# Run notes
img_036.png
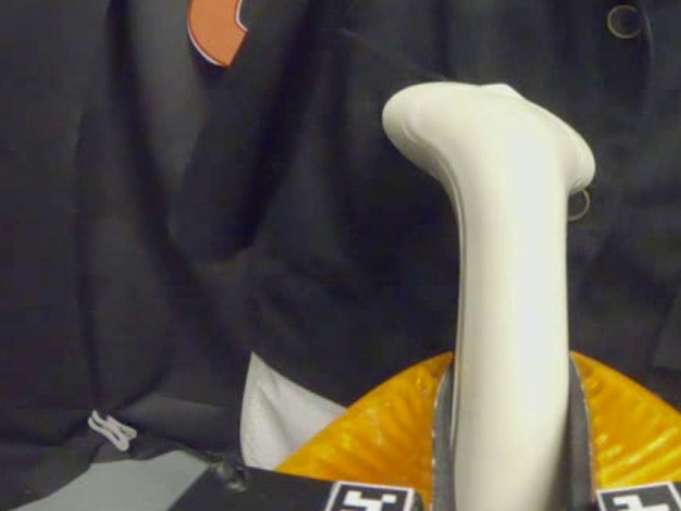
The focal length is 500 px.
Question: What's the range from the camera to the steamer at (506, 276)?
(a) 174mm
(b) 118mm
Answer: (b)

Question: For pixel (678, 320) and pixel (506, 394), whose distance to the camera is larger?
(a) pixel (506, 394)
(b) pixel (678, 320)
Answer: (b)

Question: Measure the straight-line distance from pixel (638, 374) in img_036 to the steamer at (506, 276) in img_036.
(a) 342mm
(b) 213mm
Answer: (b)

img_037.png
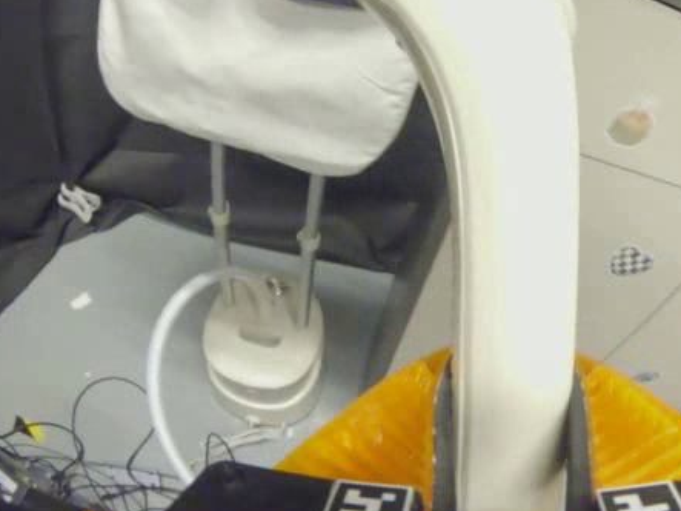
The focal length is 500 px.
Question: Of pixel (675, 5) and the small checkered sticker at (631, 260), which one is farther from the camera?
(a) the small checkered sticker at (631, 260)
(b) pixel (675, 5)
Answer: (a)

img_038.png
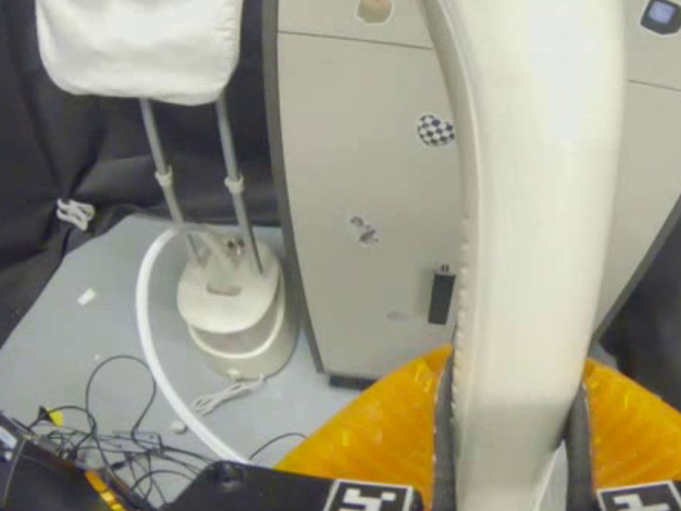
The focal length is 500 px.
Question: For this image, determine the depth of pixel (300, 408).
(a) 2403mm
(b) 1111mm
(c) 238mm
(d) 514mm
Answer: (b)

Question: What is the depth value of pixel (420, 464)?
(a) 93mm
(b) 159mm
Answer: (a)

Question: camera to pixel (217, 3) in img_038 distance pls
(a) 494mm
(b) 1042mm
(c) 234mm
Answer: (a)

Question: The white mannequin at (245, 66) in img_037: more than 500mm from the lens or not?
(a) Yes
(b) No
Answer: (b)

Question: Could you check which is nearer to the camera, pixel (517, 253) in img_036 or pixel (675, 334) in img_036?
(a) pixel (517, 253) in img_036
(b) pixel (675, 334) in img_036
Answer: (a)

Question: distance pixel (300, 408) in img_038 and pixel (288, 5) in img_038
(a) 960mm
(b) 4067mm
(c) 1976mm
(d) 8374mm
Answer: (a)

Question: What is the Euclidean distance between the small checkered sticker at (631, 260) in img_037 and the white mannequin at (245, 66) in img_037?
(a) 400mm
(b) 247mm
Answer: (a)

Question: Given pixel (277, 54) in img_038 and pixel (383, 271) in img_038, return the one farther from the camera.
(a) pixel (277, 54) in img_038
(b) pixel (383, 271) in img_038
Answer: (b)

